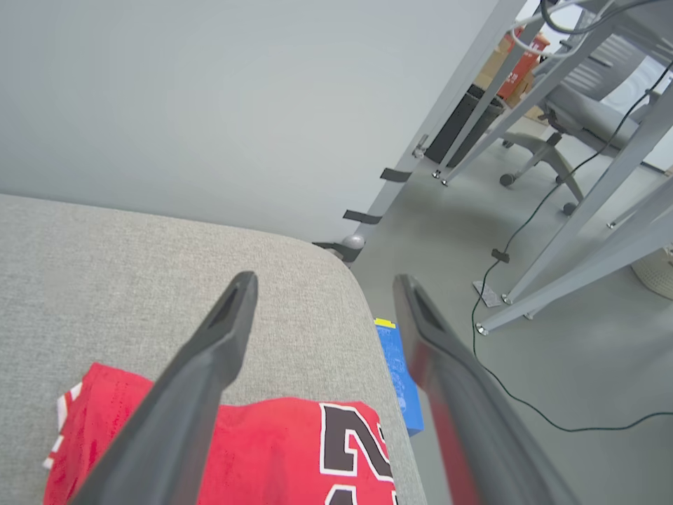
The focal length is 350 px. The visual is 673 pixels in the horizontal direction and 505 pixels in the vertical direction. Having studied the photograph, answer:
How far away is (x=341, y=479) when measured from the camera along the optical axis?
8.64 inches

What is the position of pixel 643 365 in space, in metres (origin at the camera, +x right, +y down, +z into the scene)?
(1.250, 0.461, 1.442)

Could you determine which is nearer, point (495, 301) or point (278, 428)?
point (278, 428)

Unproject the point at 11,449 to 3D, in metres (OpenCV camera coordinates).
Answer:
(-0.177, 0.108, 0.170)

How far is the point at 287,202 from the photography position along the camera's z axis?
546 mm

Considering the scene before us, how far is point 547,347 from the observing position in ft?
4.233

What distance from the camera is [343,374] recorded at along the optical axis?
31.2 cm

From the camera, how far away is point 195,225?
36.1cm

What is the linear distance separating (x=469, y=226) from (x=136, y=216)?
1497 millimetres

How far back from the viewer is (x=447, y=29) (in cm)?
38.8

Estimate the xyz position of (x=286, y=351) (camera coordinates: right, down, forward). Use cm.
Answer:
(-4.3, 8.6, 29.5)

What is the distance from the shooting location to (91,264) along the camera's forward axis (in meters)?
0.265

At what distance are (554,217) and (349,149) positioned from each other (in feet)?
6.266

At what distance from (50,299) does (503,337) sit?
1295 mm

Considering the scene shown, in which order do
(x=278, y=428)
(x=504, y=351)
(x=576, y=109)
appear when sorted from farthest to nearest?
1. (x=576, y=109)
2. (x=504, y=351)
3. (x=278, y=428)

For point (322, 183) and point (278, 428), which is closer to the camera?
point (278, 428)

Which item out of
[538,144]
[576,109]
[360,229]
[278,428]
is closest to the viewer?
[278,428]

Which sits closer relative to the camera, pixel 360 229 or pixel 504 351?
pixel 360 229

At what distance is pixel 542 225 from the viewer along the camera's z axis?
1871mm

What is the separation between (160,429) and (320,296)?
1.006ft

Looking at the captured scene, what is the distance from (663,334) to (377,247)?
151.7 centimetres

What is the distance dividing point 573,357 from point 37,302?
61.68 inches

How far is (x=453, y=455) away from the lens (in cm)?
6.8
